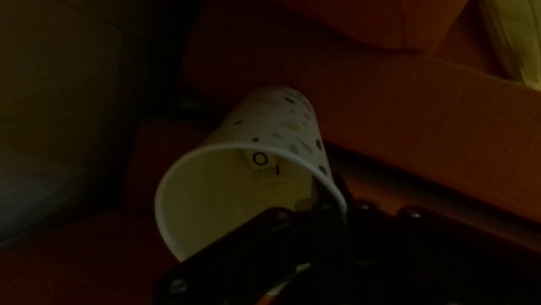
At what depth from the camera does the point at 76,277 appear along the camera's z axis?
17.7 centimetres

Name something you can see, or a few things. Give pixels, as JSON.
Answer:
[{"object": "lettered block", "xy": [260, 160]}, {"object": "speckled cup", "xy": [274, 123]}]

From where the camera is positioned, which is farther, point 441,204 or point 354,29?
point 441,204

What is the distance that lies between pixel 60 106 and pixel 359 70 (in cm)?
21.3

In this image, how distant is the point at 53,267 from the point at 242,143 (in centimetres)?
14.8

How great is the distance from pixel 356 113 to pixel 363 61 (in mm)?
36

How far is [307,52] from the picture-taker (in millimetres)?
228

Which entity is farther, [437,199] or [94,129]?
[94,129]

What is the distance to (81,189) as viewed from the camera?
275 mm

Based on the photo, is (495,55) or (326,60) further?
(495,55)

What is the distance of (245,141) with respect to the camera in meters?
0.123

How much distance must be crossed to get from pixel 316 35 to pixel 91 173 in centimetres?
22.7

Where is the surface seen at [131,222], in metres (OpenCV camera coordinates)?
(-0.114, 0.055, 0.251)

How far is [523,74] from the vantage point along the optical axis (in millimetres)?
343

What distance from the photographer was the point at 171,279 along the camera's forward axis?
0.285 ft

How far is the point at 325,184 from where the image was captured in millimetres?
128

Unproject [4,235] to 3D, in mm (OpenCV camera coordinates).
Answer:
(-186, 56, 216)

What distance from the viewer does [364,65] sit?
22.0cm
